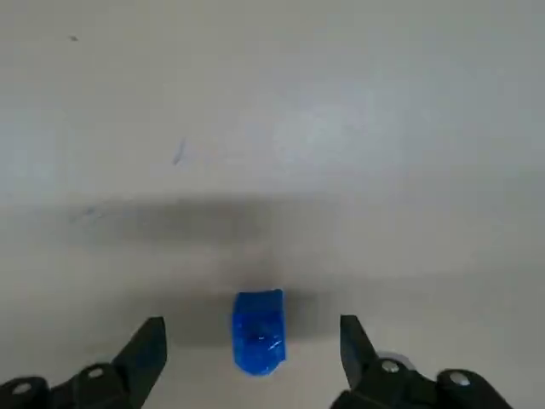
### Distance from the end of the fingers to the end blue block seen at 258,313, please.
The fingertips are 3.6 cm from the end blue block seen at 258,313.

